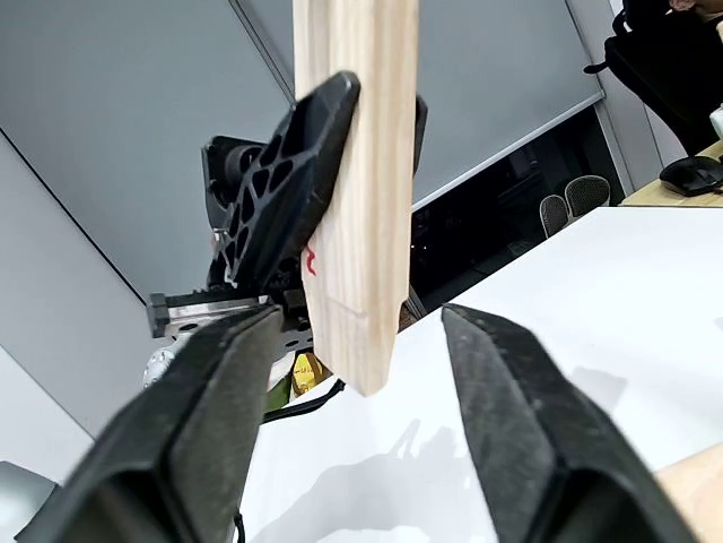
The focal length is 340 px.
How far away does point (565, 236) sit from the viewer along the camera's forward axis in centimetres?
56.2

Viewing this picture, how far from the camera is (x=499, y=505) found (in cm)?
6.8

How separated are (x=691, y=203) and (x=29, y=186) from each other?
5.709ft

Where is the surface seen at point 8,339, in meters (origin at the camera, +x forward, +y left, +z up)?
(0.866, 0.905, -0.124)

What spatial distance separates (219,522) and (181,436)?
0.079 ft

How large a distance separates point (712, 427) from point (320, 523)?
32.6 centimetres

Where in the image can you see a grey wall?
(137, 126)

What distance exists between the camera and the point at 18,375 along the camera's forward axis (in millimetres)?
860

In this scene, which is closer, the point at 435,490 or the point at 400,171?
the point at 400,171

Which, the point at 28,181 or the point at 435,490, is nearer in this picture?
the point at 435,490

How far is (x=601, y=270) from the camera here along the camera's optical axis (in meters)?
0.43

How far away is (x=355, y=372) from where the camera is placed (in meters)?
0.10

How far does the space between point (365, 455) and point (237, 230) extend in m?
0.33

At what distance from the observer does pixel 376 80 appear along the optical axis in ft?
0.26

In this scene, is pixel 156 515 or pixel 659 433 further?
pixel 659 433

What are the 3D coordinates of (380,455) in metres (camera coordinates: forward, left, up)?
(0.370, -0.020, -0.177)

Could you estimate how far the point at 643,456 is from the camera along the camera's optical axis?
9.15 inches

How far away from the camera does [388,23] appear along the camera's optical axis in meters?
0.08
